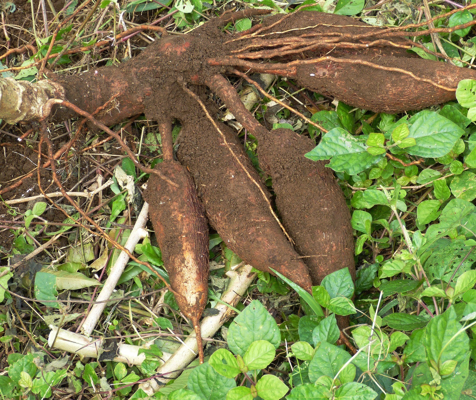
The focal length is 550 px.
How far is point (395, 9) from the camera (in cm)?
88.6
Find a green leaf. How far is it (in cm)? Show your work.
Location: (343, 152)
Edges: (316, 146), (379, 160)
Span in pixels = sqrt((379 - 316)^2 + (160 - 146)^2) = 65 px
Actual span: about 9.2 cm
Depth = focal length * actual span / span in pixels = 550 * 9.2 / 65 = 77.8 cm
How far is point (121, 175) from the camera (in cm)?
91.5
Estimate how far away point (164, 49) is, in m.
0.863
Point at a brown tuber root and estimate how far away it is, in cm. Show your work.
Location: (181, 234)
Edges: (162, 124), (202, 362)
Span in pixels = sqrt((202 - 162)^2 + (362 - 124)^2) = 241 px
Actual span: about 36.9 cm
Depth = focal length * actual span / span in pixels = 550 * 36.9 / 241 = 84.2 cm
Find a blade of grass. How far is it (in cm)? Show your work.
Location: (302, 295)
Edges: (270, 268), (323, 314)
Span in pixels = sqrt((323 - 270)^2 + (314 - 268)^2) = 70 px
Actual span: about 9.8 cm
Depth = focal length * actual span / span in pixels = 550 * 9.8 / 70 = 77.0 cm
